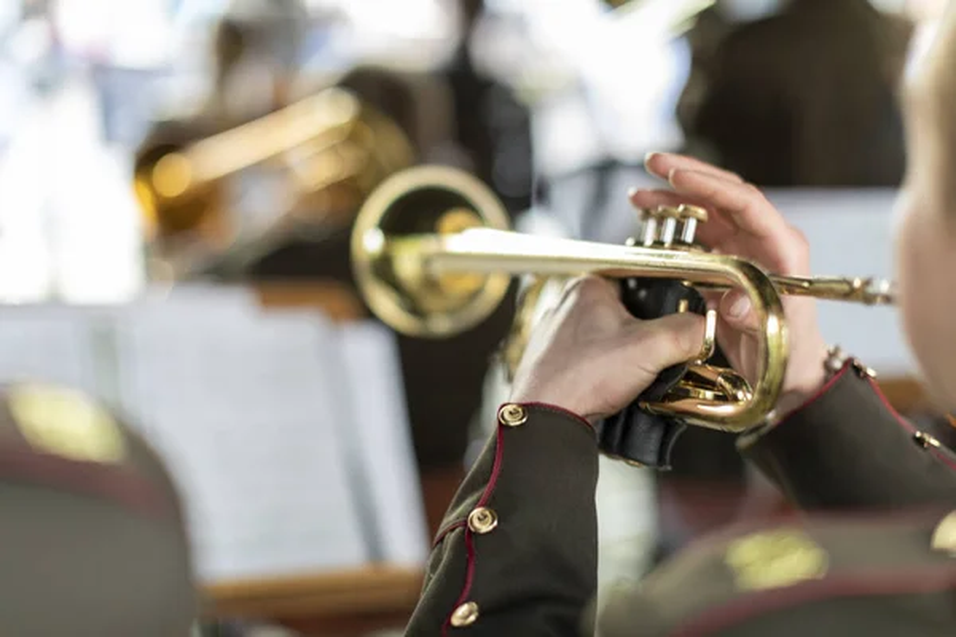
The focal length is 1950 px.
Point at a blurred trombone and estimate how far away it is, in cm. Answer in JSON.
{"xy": [303, 168], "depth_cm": 247.4}
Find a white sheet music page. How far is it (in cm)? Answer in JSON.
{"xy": [246, 437], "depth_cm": 151.4}
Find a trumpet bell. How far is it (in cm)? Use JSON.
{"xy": [402, 246], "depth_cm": 148.0}
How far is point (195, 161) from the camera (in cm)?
240.7
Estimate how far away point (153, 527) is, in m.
0.73
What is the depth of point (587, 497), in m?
1.02
